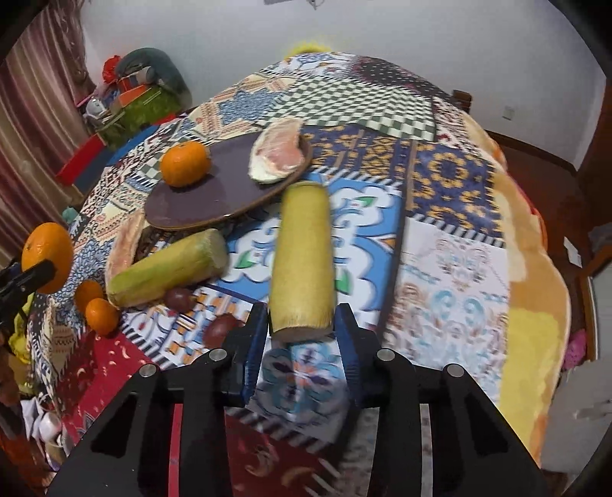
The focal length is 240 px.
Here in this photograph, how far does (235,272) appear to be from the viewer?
0.171 m

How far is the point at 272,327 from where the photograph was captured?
0.122 metres

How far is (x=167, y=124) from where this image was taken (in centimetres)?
81.0

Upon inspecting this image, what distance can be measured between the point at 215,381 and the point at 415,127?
341mm

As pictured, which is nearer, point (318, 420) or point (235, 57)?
point (318, 420)

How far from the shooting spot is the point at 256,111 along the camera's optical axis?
1.165 ft

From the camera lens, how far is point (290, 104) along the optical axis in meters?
0.355

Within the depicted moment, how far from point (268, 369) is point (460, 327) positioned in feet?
0.418

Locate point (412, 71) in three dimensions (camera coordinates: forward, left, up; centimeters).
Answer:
(91.8, -63.8, 102.6)

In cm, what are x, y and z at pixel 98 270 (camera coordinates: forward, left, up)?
(20.5, 23.6, -1.9)

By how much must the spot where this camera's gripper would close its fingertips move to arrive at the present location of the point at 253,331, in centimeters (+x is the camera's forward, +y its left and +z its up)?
(-3.6, 2.0, 0.4)

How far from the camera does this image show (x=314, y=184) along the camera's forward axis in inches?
6.82

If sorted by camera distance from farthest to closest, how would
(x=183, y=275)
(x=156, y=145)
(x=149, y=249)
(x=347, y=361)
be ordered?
(x=156, y=145) > (x=149, y=249) > (x=183, y=275) > (x=347, y=361)

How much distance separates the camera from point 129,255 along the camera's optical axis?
0.191 meters

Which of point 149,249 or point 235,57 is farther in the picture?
point 235,57

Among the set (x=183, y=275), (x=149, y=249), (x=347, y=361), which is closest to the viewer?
(x=347, y=361)

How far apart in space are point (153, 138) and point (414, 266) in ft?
1.571

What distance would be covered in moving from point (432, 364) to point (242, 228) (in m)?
0.175

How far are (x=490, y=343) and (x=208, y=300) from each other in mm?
204

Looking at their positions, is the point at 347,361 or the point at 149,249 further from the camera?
the point at 149,249

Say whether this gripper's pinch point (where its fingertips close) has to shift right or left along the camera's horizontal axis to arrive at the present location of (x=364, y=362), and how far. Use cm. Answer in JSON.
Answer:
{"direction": "right", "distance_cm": 2.2}

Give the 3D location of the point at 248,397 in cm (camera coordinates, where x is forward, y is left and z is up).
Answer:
(6.7, 1.7, -4.8)

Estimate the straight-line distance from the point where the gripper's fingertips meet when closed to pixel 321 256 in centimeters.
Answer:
3.8

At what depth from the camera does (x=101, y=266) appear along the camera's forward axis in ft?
0.680

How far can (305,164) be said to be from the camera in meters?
0.203

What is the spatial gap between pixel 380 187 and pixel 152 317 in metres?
0.222

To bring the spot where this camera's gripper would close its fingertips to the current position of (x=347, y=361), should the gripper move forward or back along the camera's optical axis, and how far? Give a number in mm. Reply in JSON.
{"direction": "back", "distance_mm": 43}
